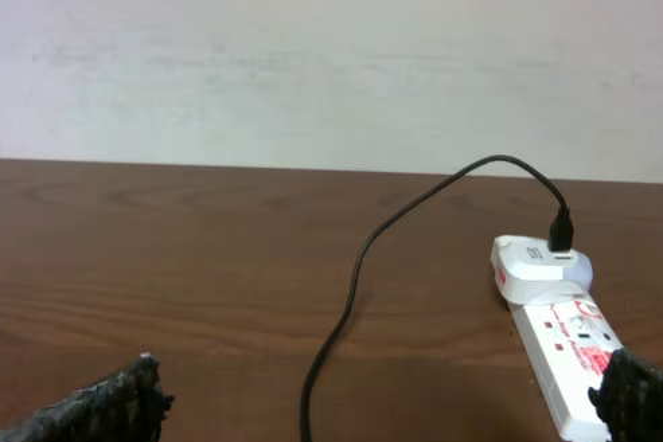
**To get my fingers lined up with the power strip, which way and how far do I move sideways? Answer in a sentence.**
Relative to the jaws, the side-to-side position of the power strip is 136 mm right.

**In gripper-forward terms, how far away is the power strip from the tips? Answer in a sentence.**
Only counting the approach direction, the power strip is forward of the fingertip plane by 176 mm.

